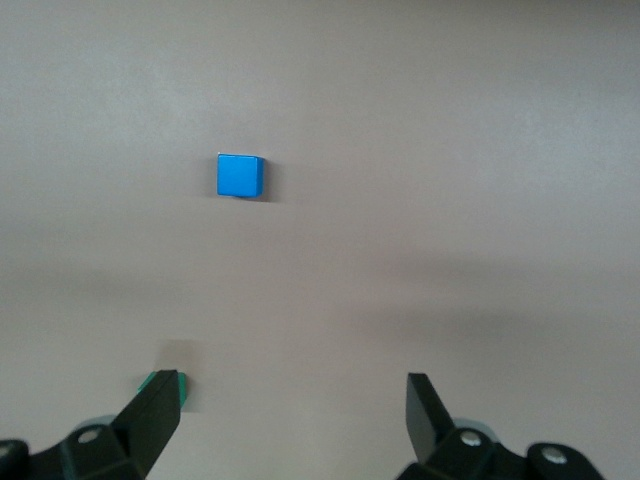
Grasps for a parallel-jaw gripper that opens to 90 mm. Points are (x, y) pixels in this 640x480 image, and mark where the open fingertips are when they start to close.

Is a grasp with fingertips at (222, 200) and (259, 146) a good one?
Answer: Yes

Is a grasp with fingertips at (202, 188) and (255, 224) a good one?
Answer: No

